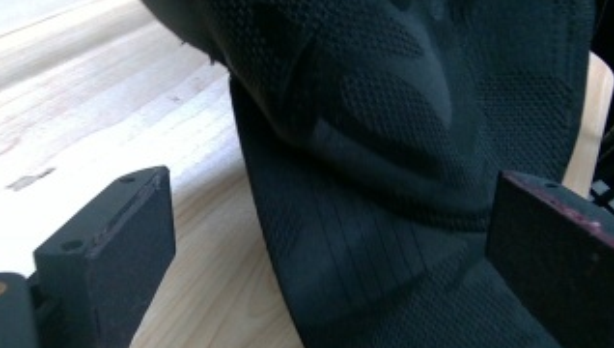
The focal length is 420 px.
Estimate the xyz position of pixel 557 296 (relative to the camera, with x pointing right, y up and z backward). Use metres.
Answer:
(0.046, -0.023, -0.079)

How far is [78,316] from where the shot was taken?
6.5 cm

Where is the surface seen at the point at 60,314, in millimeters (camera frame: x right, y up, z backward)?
(-38, -22, -63)

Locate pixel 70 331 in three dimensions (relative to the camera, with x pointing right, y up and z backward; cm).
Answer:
(-3.8, -2.5, -6.5)

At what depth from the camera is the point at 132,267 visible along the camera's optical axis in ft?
0.255

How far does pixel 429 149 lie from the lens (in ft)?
0.518

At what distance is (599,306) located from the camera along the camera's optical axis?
7.0cm

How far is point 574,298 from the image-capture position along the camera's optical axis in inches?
2.96

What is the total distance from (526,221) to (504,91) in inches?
4.52

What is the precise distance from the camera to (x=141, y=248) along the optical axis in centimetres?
8.2

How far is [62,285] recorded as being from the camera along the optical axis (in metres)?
0.063

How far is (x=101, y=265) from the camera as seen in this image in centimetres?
6.6

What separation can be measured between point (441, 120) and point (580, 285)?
89 millimetres

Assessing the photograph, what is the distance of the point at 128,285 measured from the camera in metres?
0.077
